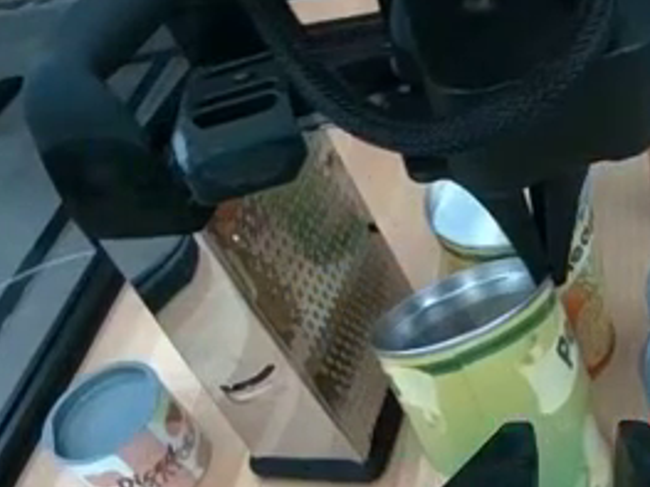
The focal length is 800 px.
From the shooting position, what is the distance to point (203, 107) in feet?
0.76

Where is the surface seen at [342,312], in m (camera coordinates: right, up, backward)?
(0.010, -0.035, -0.406)

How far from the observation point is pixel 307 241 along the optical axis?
385 mm

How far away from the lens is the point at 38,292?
2.26 metres

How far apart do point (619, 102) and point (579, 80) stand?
0.01 meters

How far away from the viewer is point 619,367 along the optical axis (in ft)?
1.16

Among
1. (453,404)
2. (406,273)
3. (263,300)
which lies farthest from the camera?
(406,273)

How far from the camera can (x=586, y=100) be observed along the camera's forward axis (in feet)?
0.54

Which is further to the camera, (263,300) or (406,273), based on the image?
(406,273)

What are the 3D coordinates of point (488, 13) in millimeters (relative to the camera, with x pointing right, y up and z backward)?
(35, 48, -169)

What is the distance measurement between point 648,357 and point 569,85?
13.3 centimetres

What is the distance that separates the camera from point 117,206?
0.32 meters

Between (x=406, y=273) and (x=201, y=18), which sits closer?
(x=201, y=18)

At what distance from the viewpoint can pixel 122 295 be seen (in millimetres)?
611

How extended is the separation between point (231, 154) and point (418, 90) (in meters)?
0.05

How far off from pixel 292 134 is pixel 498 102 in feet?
0.24

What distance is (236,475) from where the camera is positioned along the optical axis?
45.0 cm

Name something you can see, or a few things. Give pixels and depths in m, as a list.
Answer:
- green can [490,394]: 0.248 m
